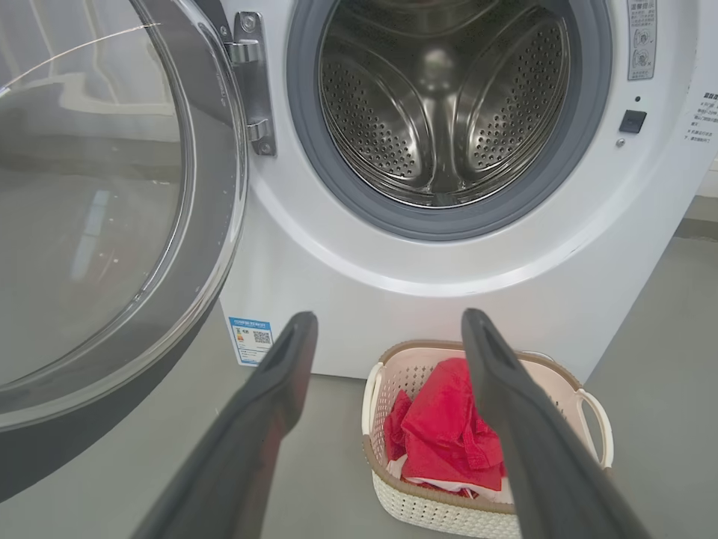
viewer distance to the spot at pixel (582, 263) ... 0.432 m
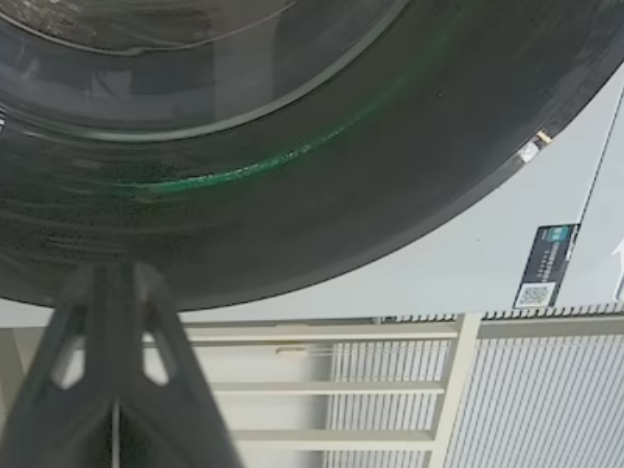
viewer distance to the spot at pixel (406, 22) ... 0.357 m
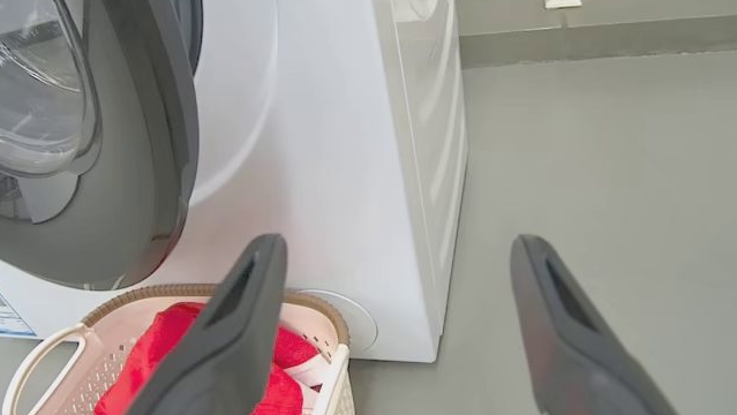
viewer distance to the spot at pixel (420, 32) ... 0.515 m
